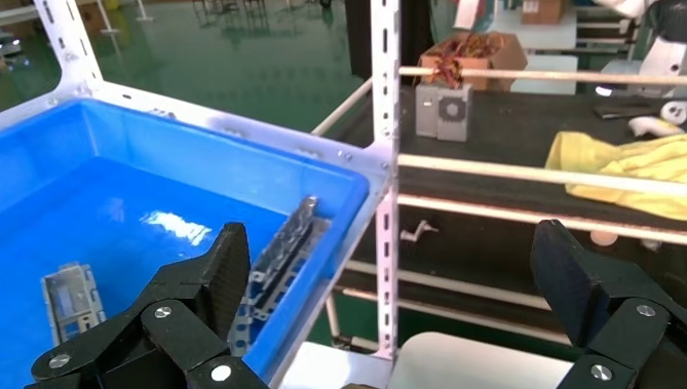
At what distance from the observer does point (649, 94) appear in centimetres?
141.6

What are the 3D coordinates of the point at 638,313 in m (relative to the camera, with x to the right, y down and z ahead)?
(0.069, 0.028, 0.099)

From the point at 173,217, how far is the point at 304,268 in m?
0.219

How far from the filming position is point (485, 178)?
3.579 feet

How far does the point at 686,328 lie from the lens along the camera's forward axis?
0.098 m

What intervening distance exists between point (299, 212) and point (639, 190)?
0.785 m

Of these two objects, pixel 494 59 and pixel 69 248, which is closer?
pixel 69 248

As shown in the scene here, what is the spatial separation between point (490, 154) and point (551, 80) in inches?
24.22

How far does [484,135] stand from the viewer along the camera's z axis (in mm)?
1266

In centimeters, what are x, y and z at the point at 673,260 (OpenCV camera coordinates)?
(98.7, 19.6, 127.6)

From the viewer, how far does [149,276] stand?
16.43 inches

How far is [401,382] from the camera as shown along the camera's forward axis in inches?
25.47

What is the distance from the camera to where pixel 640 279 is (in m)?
0.114

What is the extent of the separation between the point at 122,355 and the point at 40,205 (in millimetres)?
482

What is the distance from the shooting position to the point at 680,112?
1.212 metres

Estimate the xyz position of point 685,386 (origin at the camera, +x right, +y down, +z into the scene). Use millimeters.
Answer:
(76, 43, 94)

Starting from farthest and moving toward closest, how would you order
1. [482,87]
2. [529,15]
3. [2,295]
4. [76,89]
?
1. [529,15]
2. [482,87]
3. [76,89]
4. [2,295]

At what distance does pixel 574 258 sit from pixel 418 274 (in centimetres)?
123.7

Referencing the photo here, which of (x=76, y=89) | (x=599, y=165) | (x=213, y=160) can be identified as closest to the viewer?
(x=213, y=160)

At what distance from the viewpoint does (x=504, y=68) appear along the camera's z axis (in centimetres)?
163.8

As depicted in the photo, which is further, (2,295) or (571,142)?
(571,142)

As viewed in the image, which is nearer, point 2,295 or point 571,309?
point 571,309

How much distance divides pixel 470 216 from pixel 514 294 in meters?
0.407
